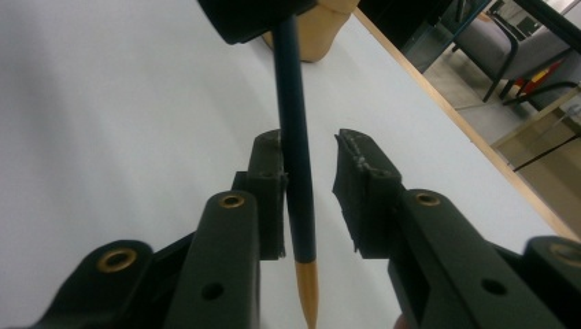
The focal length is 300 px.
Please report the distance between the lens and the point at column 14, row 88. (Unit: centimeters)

14.5

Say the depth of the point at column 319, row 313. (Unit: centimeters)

14.7

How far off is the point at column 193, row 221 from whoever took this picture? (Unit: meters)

0.146

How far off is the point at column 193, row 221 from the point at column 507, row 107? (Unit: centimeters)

391.1

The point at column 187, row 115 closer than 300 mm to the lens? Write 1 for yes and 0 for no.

1

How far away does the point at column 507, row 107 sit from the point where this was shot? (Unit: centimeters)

317.8

